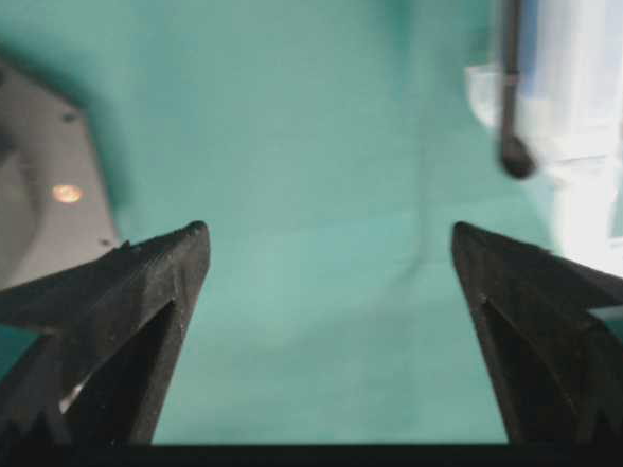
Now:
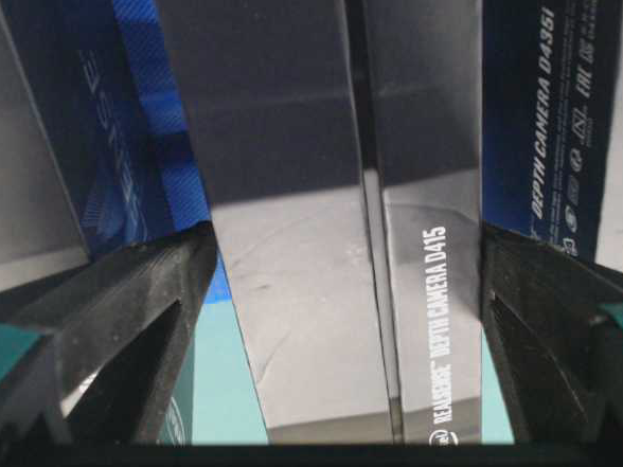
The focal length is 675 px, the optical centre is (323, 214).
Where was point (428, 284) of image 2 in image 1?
out of view
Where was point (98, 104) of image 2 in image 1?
out of view
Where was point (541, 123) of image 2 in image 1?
out of view
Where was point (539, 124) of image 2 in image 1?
out of view
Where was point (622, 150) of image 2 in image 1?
out of view
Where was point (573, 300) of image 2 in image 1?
on the gripper
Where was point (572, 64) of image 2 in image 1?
out of view
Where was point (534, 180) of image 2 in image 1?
out of view
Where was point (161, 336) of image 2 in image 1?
on the gripper
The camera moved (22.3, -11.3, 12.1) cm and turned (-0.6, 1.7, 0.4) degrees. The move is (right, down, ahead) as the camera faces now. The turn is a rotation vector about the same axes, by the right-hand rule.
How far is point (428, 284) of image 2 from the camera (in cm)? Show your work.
Same point in image 1: out of view, so can't triangulate
Depth by eye ≈ 14.4 cm
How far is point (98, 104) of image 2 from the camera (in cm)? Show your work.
Same point in image 1: out of view, so can't triangulate
Depth by eye ≈ 15.7 cm
